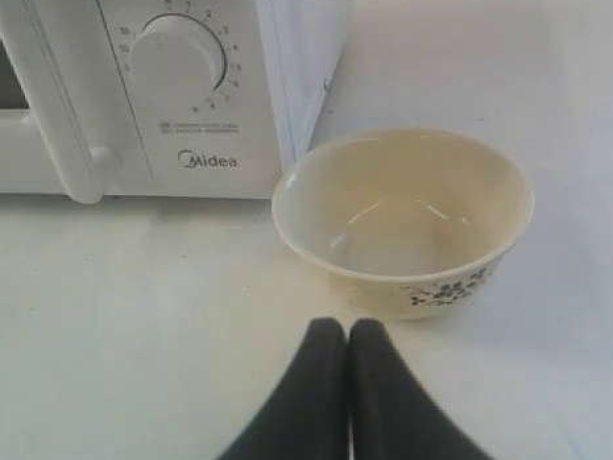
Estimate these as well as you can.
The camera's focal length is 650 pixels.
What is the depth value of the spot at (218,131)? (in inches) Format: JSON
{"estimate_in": 14}
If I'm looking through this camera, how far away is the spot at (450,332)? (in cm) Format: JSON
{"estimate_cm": 31}
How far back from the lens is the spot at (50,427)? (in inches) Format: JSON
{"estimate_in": 12}
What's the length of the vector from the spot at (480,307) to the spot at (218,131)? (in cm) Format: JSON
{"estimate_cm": 17}
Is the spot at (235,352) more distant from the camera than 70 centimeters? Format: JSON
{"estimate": false}
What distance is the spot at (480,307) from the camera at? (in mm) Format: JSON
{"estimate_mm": 320}
